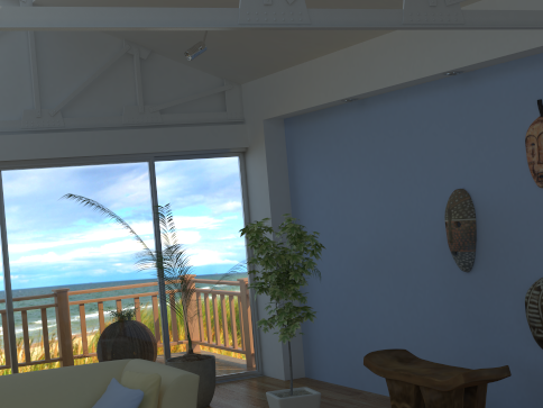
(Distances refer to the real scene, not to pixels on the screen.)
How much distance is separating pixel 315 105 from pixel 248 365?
97.7 inches

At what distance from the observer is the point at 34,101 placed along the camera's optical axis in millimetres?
7858

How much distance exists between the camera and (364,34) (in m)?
6.86

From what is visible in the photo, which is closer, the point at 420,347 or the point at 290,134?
the point at 420,347

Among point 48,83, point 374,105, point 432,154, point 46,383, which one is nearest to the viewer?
point 46,383

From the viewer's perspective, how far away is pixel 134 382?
5.14 metres

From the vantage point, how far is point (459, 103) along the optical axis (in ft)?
21.2

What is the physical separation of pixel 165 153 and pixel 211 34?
122 cm

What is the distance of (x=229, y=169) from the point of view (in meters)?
8.71

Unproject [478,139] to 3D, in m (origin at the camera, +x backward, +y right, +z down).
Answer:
(-6.32, 1.29, -0.40)

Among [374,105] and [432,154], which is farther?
[374,105]

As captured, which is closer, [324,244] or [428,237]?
[428,237]

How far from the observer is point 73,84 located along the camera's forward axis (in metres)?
8.05

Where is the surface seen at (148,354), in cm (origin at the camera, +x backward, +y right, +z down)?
(-823, -102, 125)

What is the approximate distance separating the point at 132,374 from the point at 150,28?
201cm

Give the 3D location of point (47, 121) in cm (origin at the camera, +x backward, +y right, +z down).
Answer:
(-788, -179, -66)

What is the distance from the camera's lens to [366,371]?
7638 mm

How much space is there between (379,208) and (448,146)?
917 millimetres

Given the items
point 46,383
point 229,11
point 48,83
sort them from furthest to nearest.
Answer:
point 48,83 → point 46,383 → point 229,11

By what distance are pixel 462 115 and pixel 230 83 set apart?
277 cm

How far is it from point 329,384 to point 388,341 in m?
0.92

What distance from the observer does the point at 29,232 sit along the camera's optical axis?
7.80 m

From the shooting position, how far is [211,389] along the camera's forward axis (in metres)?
7.46
